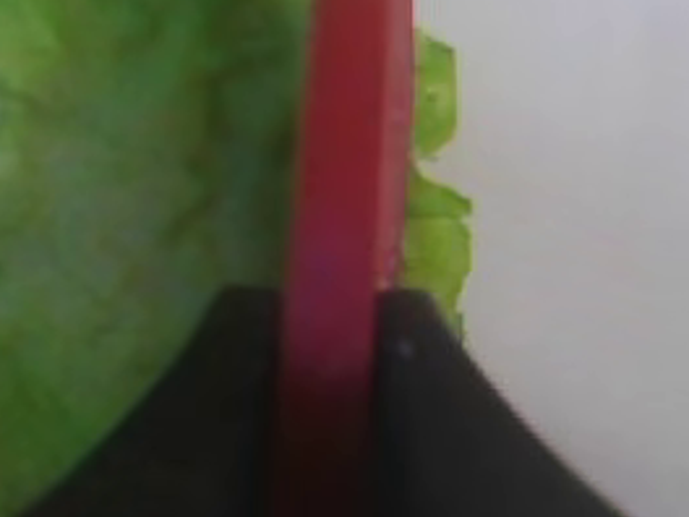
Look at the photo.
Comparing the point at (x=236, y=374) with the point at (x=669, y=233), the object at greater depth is the point at (x=669, y=233).
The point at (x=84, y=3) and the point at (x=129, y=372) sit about 5.5 centimetres from each other.
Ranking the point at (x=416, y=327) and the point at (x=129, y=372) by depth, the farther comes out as the point at (x=129, y=372).
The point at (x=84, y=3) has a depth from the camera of 18.2 centimetres.
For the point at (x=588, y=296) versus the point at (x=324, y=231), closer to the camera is the point at (x=324, y=231).
